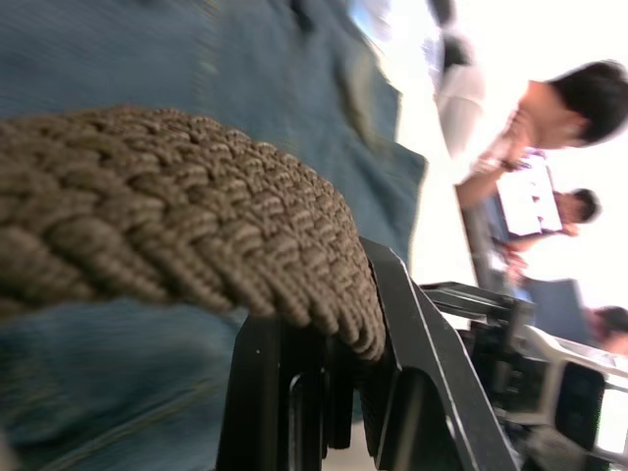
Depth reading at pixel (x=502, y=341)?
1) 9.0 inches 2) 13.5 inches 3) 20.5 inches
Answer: 1)
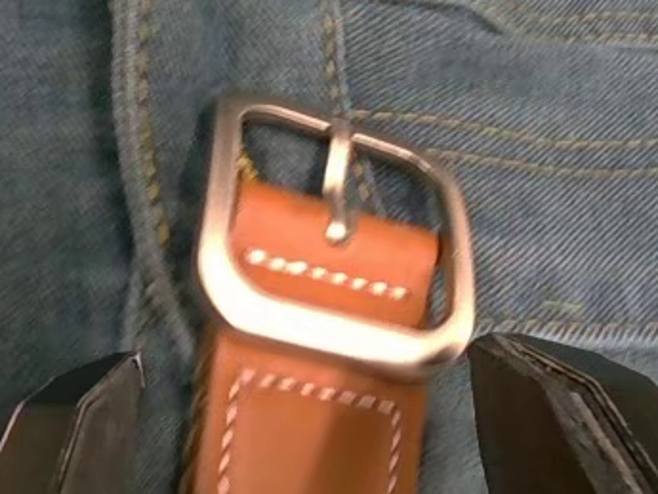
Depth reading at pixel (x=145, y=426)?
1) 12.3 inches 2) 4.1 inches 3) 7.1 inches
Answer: 2)
